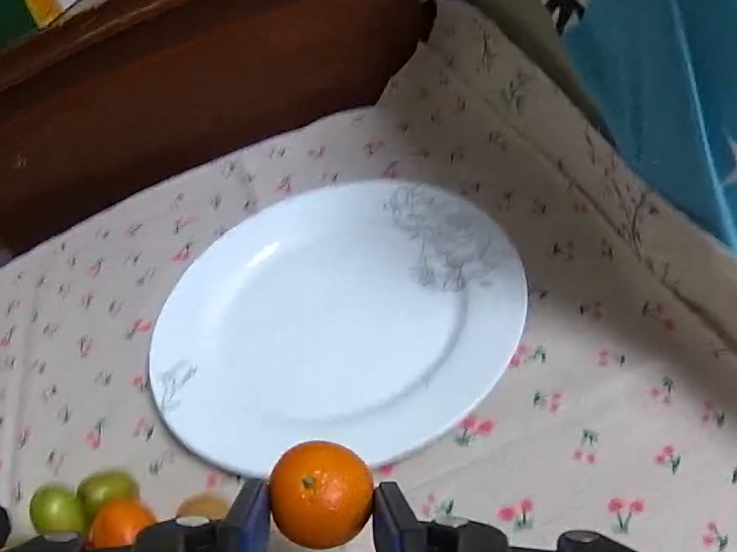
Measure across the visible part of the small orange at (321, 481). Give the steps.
Real size: about 2.7 cm
Endpoints: (321, 441), (321, 549)
Size in pixels = 549 - 441 = 108 px
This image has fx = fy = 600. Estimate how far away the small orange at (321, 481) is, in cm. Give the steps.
Depth = focal length * real size / size in pixels = 600 * 2.7 / 108 = 15.0 cm
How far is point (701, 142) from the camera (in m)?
0.171
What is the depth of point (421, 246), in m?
0.335
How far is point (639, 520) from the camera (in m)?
0.204
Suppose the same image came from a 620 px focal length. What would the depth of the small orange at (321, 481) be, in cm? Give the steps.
Depth = focal length * real size / size in pixels = 620 * 2.7 / 108 = 15.5 cm
